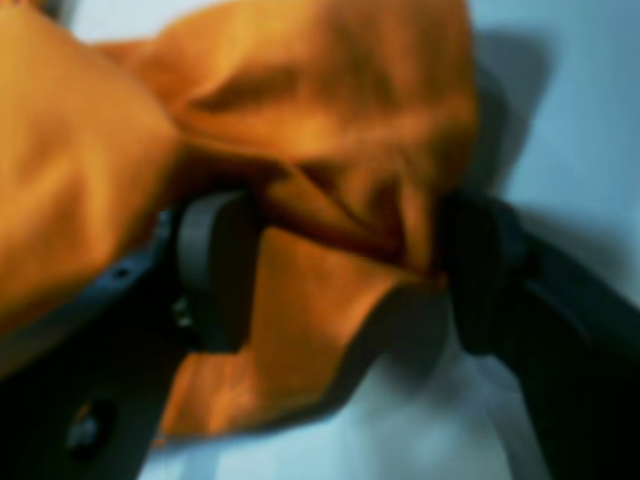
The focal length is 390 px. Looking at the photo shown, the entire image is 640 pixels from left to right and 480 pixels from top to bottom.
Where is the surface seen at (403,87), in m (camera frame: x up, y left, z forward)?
(0.039, -0.021, 0.098)

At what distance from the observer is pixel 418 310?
0.107 m

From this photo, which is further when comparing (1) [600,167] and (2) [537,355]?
(1) [600,167]

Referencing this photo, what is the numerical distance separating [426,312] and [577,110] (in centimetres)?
7.3

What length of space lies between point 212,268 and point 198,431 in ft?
0.240

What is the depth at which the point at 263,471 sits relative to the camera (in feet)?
0.404

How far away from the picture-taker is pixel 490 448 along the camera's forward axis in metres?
0.100

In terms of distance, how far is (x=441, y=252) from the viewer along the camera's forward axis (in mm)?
100

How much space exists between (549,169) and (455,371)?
6.4 centimetres

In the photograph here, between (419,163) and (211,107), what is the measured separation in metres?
0.060

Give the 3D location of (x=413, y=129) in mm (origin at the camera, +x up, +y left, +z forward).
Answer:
(28, -24, 97)

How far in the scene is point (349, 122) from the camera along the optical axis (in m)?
0.101

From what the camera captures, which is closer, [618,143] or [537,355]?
[537,355]

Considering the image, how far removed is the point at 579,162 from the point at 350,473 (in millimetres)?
111

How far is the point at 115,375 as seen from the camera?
2.76 inches

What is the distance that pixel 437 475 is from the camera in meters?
0.104

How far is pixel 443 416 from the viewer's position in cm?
10.6

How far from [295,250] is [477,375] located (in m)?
0.061

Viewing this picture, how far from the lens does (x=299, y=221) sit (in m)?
0.103

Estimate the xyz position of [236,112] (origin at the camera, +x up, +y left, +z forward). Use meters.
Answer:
(0.036, 0.023, 0.112)
